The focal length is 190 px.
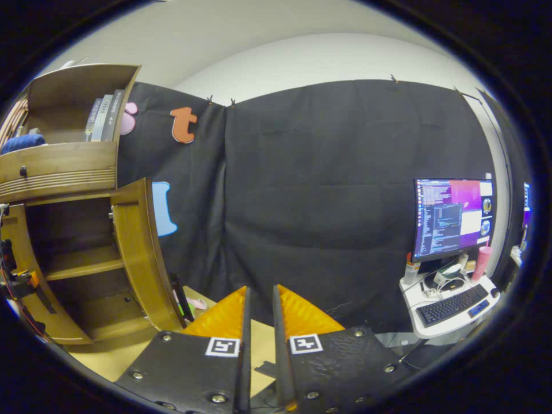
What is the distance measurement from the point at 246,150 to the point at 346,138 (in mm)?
618

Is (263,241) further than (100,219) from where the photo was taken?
Yes

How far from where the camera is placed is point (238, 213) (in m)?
1.154

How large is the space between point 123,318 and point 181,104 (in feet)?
4.510

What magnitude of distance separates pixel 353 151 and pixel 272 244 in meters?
0.722

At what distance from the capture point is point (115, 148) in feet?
1.083

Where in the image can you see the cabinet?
(54, 173)

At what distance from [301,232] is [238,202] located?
455 mm

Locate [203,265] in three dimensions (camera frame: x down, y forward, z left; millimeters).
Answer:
(442, 1097, 473)

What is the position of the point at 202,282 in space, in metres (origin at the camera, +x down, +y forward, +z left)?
(0.581, 1.079, 0.491)

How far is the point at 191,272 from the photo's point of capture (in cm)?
102.2

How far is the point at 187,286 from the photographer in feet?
3.013

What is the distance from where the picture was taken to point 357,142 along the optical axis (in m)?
0.802

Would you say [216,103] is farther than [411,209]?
Yes

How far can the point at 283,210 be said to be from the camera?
3.280ft

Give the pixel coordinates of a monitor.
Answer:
(453, 218)

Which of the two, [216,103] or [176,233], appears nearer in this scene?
[176,233]

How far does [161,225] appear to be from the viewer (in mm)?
863

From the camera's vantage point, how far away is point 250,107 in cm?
111.5
